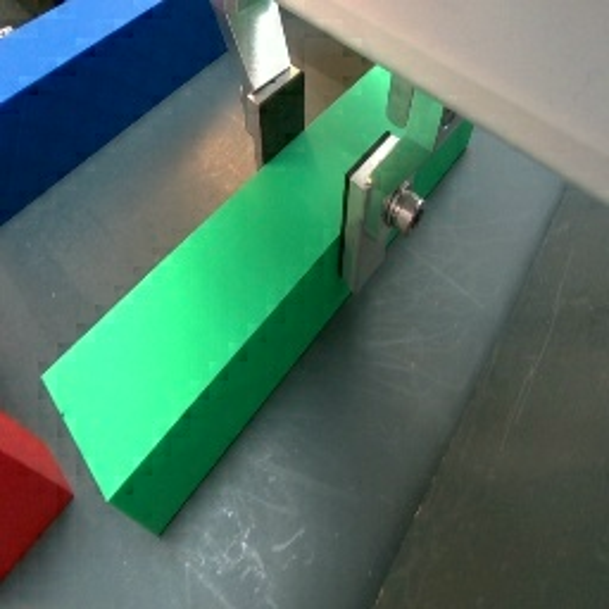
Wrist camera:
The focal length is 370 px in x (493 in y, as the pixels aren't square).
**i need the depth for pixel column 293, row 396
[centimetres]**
13.9 centimetres

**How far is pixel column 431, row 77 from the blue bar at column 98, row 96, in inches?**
7.0 inches

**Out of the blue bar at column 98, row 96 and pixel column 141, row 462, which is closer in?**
Pixel column 141, row 462

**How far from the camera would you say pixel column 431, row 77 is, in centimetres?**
6.6 centimetres

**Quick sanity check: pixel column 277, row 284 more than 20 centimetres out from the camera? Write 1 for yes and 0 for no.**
0

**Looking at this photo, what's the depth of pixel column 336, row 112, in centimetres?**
17.3 centimetres

